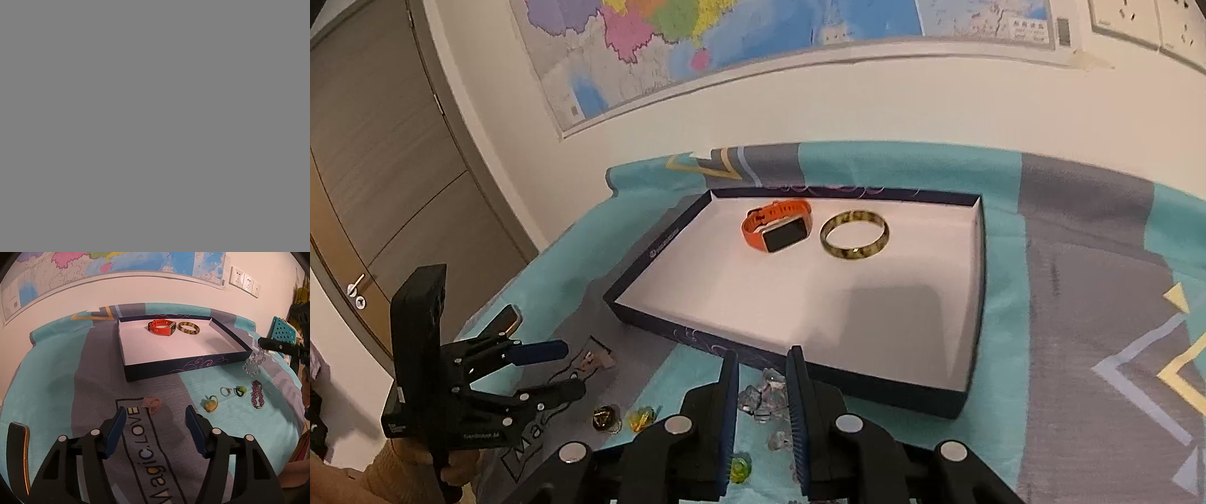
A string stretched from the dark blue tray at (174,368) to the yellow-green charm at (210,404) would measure 77 mm.
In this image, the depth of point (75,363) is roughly 191 mm.
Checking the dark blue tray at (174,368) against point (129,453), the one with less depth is point (129,453).
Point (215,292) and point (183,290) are 141 mm apart.
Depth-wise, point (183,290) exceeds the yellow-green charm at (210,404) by 173 mm.
